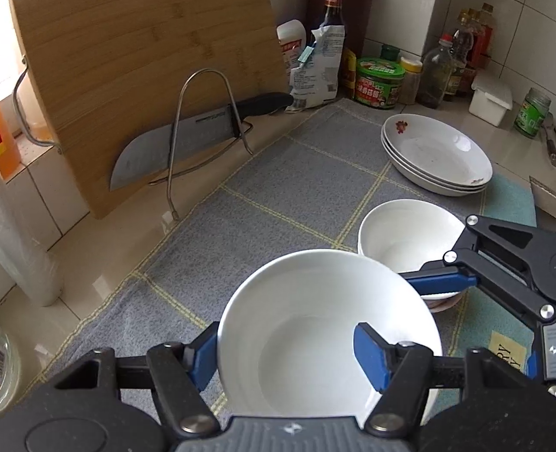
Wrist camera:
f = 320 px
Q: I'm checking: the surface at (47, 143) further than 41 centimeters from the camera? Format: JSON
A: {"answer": false}
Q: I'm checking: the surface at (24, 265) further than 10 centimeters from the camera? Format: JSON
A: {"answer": true}
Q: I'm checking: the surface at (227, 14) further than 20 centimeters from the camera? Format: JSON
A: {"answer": true}
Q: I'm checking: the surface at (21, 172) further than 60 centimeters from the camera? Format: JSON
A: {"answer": false}
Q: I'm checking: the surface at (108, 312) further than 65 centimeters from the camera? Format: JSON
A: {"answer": false}
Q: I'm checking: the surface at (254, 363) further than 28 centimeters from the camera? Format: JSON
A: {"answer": false}
